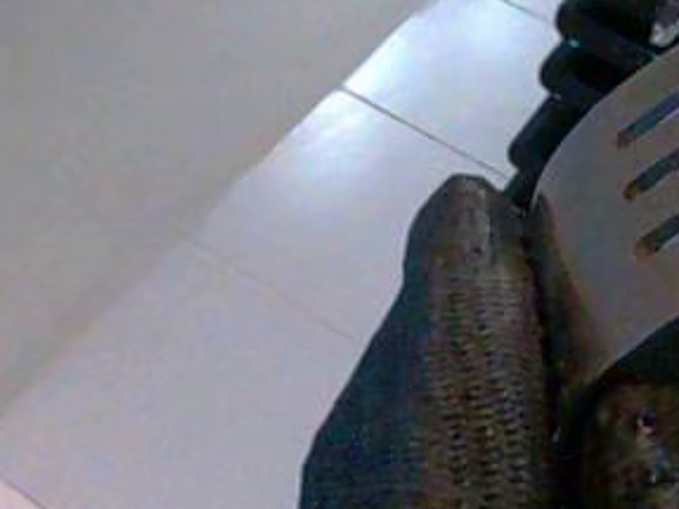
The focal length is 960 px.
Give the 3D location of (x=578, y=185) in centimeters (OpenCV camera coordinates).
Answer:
(2.2, -0.6, 8.3)

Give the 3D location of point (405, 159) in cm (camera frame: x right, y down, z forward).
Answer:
(7.8, -11.3, 110.9)

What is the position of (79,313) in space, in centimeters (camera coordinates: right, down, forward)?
(-26.1, 5.6, 101.2)

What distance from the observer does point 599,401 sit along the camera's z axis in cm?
6.5

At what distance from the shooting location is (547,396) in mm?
66

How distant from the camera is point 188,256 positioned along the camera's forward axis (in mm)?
1044

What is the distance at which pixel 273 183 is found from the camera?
109.2 cm

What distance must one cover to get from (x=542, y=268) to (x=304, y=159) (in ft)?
3.40

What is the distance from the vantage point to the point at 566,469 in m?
0.07

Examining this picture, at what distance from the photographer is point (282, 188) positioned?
3.569 ft

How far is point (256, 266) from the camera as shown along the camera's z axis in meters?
1.04

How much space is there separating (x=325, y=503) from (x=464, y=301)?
17 millimetres

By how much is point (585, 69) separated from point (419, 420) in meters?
0.78

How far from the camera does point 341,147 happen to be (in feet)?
3.66

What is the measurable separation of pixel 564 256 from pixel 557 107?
82.9 centimetres

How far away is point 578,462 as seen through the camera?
65 mm
